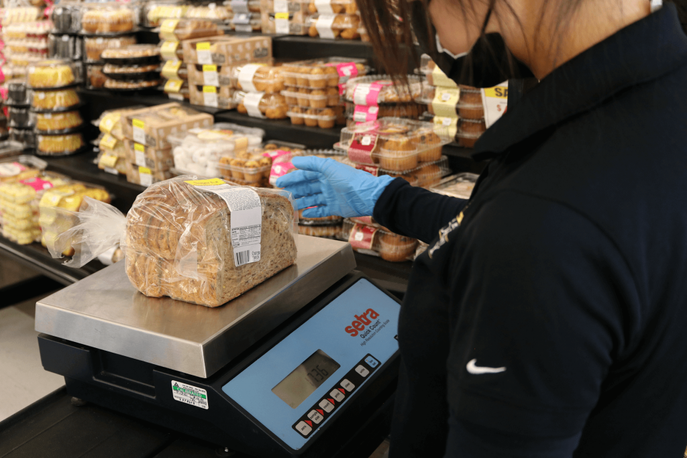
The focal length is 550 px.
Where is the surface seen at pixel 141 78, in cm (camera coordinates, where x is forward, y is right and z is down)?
(321, -117, -87)

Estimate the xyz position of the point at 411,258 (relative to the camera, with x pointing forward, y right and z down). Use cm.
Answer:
(207, 25, 11)

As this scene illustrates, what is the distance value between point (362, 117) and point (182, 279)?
1417 mm

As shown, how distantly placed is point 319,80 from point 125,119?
1.04m

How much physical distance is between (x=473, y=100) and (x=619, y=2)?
1570mm

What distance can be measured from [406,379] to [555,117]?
382 millimetres

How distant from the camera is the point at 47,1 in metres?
3.82

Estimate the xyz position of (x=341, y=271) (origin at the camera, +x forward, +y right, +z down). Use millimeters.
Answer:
(1174, -4, 91)

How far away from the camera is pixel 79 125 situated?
3363 millimetres

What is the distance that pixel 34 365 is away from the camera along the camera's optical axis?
7.65 feet

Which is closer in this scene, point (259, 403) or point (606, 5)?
point (606, 5)

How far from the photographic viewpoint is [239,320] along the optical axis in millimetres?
929

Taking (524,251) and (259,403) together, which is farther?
(259,403)

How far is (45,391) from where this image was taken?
212 cm

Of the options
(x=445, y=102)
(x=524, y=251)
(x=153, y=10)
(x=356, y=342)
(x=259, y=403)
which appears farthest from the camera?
(x=153, y=10)

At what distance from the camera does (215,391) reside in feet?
2.76

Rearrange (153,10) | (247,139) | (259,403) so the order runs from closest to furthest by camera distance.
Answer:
(259,403), (247,139), (153,10)

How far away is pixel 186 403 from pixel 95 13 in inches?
122

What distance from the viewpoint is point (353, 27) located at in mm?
2629

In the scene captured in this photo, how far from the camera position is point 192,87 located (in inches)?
119

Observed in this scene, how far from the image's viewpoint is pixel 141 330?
91 cm

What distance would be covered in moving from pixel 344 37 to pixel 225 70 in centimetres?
63

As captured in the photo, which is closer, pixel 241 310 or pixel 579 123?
pixel 579 123
